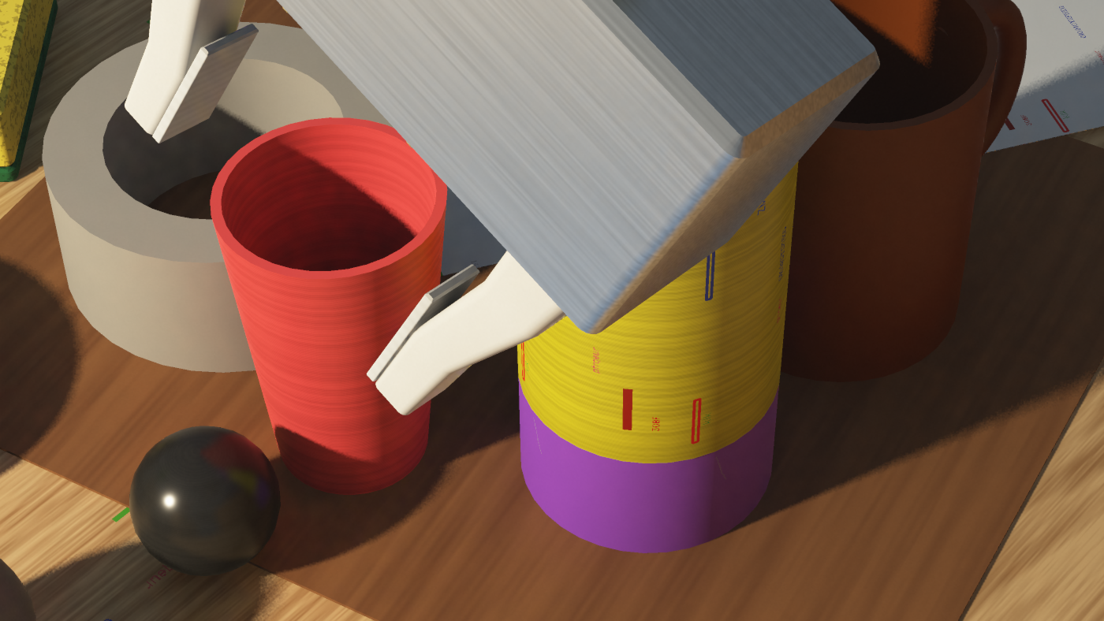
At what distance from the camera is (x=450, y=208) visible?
0.812 metres

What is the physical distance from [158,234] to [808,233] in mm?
195

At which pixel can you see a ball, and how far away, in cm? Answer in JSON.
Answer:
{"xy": [204, 500], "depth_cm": 67.6}

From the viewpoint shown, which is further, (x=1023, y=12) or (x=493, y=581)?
(x=1023, y=12)

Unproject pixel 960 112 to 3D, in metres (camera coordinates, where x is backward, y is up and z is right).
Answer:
(-0.690, 0.056, 0.115)

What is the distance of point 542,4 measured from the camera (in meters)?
0.400

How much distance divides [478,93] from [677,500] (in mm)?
295

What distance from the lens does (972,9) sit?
71.9cm

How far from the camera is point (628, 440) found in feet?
2.214

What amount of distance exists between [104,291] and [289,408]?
89 millimetres

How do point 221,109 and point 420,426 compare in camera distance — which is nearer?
point 420,426

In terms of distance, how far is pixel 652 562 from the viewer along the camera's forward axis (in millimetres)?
707

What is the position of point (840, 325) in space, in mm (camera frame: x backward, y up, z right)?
(-738, -5, 87)

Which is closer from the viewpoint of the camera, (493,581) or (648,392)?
(648,392)

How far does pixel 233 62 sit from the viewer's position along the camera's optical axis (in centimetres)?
49.4

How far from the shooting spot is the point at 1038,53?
34.07 inches

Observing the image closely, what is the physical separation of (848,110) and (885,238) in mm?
79

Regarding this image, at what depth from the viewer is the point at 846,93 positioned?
1.361 feet
